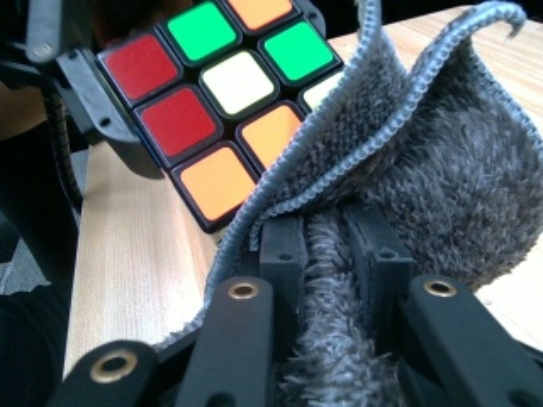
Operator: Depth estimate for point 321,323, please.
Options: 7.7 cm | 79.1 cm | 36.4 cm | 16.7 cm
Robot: 7.7 cm
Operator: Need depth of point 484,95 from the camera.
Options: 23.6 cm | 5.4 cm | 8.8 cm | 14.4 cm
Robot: 8.8 cm
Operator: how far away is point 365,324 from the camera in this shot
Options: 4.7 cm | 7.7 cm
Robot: 7.7 cm
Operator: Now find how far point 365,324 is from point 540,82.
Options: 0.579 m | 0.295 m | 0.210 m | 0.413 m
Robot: 0.413 m
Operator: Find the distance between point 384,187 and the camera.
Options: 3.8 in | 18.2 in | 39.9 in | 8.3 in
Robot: 3.8 in
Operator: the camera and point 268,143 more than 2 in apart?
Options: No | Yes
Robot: Yes
